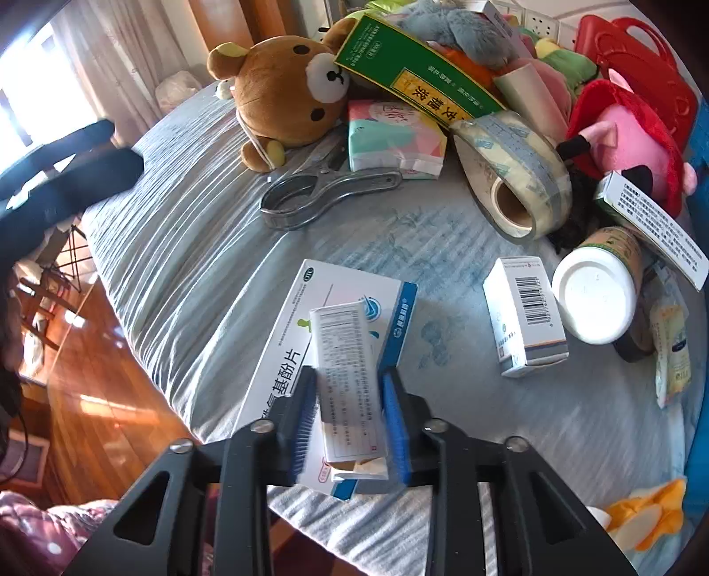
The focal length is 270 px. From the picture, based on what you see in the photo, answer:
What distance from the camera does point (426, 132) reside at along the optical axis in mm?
165

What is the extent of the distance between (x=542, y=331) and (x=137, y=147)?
0.718 m

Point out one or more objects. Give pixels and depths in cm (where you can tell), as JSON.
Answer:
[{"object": "grey metal ring-shaped clamp", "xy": [310, 195]}, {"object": "small narrow white printed carton", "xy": [348, 381], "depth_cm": 11.1}, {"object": "small barcoded white box", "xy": [523, 319], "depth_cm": 11.2}, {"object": "white-capped bottle", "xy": [594, 301]}, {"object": "larger flat white-and-blue medicine box", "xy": [288, 337], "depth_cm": 13.9}]

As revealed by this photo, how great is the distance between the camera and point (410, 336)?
0.496ft

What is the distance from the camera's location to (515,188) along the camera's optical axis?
124 mm

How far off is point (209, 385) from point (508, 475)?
16.3 cm

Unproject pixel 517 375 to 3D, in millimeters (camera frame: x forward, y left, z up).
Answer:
(123, -90, -39)

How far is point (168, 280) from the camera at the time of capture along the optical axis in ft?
0.632

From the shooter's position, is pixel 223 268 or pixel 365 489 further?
pixel 223 268

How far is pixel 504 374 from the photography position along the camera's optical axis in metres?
0.127

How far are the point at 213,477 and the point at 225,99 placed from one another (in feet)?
1.882

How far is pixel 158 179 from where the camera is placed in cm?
27.4

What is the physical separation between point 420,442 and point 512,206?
15.9 cm

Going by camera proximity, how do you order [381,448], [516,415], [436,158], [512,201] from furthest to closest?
[436,158] > [512,201] > [516,415] > [381,448]

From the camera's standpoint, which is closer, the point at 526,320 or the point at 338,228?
the point at 526,320

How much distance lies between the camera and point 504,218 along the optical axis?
0.519 ft

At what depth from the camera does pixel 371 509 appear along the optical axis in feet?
0.371

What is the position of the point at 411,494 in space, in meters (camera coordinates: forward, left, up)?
(0.114, -0.033, -0.100)
